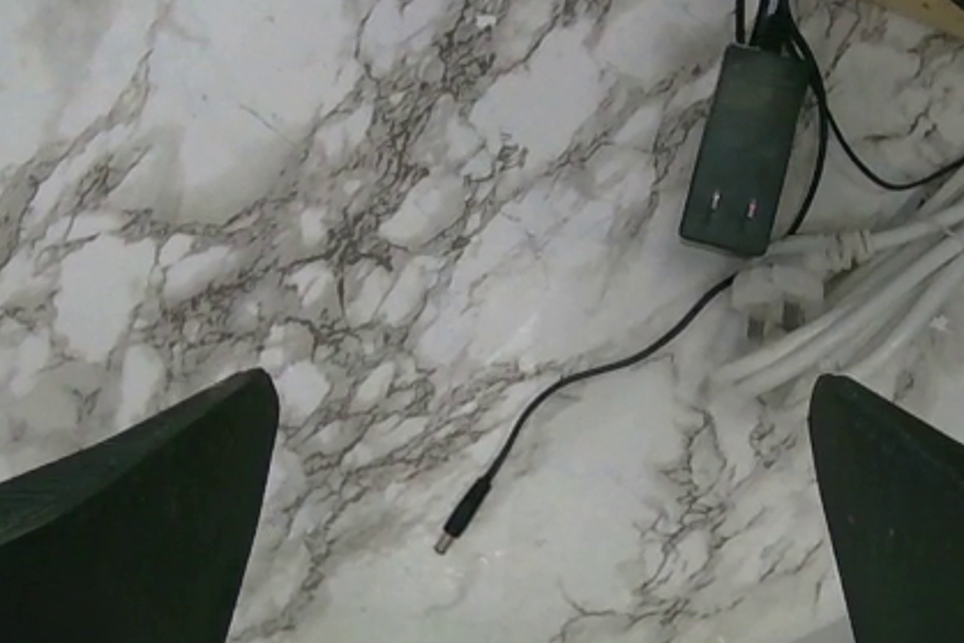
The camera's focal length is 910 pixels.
(1) Hit the black adapter plug sideways toward the farthest side edge of the frame. Which way is that, right or left? Return JSON.
Solution: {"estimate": "left"}
(2) Would the centre of the photo get closer to the black adapter plug if the black adapter plug were nudged slightly leftward? Return JSON.
Solution: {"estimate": "yes"}
